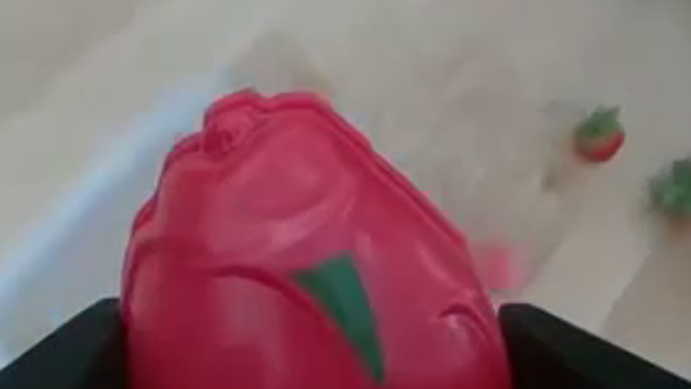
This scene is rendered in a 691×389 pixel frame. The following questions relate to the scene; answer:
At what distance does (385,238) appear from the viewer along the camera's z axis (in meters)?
0.091

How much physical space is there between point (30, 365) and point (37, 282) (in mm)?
250

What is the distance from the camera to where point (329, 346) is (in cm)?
8.5

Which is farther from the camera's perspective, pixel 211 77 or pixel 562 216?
pixel 562 216

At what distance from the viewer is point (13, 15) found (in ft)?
1.085

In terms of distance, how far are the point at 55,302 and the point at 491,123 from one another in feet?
0.799

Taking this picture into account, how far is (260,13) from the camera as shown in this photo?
1.265ft

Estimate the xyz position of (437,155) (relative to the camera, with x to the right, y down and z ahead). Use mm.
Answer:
(45, -20, 413)

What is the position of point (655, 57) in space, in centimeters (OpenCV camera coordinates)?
(18.5, -8.3, 50.2)

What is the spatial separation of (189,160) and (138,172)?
25.5cm

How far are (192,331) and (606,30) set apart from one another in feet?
1.475

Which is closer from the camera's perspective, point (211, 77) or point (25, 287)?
point (25, 287)

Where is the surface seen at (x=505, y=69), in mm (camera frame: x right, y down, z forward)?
(86, -68, 447)

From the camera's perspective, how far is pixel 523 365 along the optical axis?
0.328ft

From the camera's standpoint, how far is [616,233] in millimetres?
456

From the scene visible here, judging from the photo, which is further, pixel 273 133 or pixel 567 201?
pixel 567 201

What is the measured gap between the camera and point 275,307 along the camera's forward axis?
0.085m

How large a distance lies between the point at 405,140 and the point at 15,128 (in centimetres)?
18.8

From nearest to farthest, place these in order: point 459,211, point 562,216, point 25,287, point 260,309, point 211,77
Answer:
point 260,309, point 25,287, point 211,77, point 459,211, point 562,216

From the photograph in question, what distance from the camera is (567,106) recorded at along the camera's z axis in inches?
18.16

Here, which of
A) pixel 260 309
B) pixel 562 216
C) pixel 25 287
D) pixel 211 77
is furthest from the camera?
pixel 562 216

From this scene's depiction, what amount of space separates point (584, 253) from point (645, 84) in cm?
12.0

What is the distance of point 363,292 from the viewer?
87 mm
